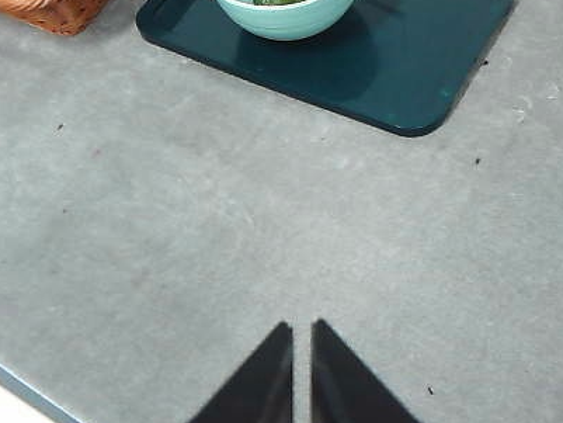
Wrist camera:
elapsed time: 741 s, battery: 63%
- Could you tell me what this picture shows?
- It shows a grey tabletop with a light teal bowl on a dark tray near the top, part of a brown woven basket in the upper left corner, and dark gripper fingers at the bottom.
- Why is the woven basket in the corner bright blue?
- The woven basket is actually brown, not bright blue.
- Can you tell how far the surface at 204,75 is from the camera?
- roughly 482 millimeters
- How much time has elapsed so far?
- 741 seconds
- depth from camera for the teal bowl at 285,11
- roughly 422 millimeters
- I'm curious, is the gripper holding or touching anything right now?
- No, the gripper isn't holding or touching anything.
